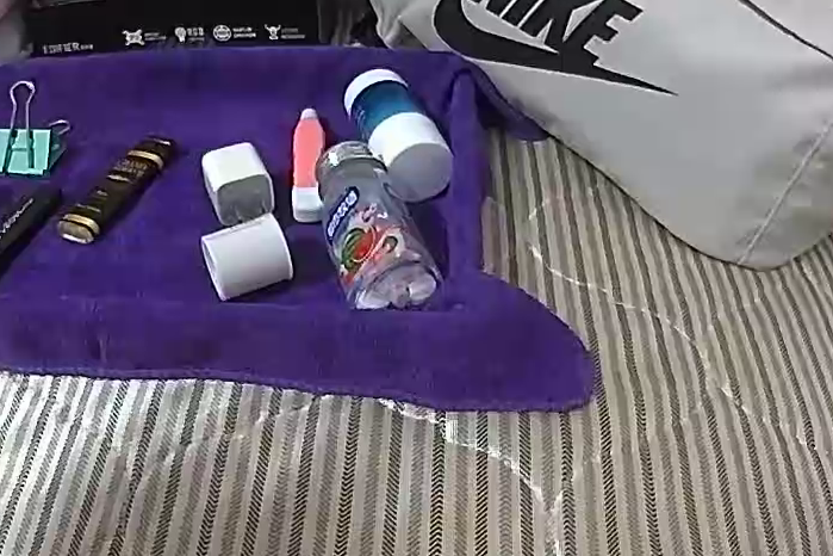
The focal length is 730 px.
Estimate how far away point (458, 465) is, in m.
0.261
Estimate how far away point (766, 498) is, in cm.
24.3
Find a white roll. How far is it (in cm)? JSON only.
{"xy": [246, 258], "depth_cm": 29.4}
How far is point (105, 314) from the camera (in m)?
0.267
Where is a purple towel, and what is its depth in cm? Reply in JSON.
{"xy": [126, 306], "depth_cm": 26.7}
